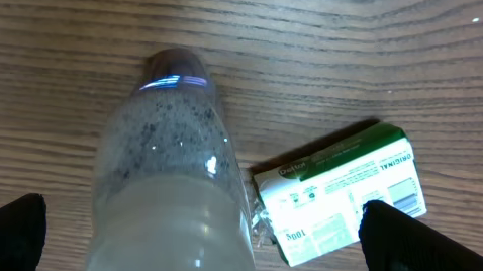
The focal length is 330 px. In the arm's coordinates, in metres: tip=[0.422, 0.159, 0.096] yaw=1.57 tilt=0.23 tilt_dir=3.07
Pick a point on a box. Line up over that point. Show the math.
Box: at (317, 190)
Where the gripper would land: (200, 112)
Error right in the picture ≈ 0.063 m
Error up in the picture ≈ -0.036 m
Picture right, in the arm's axes = (cos(yaw), sin(yaw)) = (cos(1.57), sin(1.57)) = (0.001, 1.000)
Picture up, in the arm's axes = (-sin(yaw), cos(yaw)) = (-1.000, 0.001)
Move = error right · picture right + error up · picture up = 0.063 · (0.001, 1.000) + (-0.036) · (-1.000, 0.001) = (0.036, 0.063) m
Target = tip + move = (0.422, 0.159) + (0.036, 0.063) = (0.458, 0.222) m
Distance to move = √(0.036² + 0.063²) = 0.073 m
Lined up already (within 0.02 m)? 0.073 ≥ 0.02, so no
